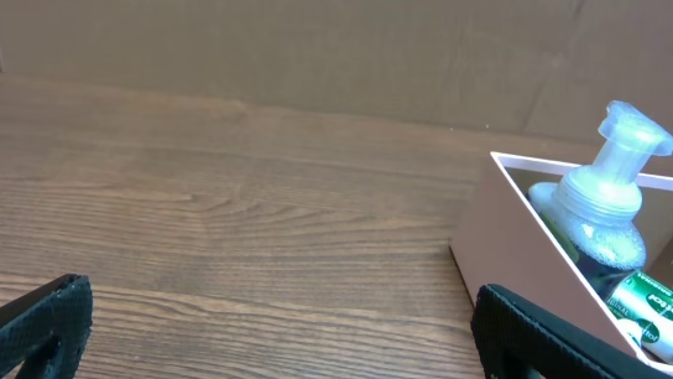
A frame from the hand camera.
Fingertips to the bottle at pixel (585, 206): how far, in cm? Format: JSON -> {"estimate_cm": 24}
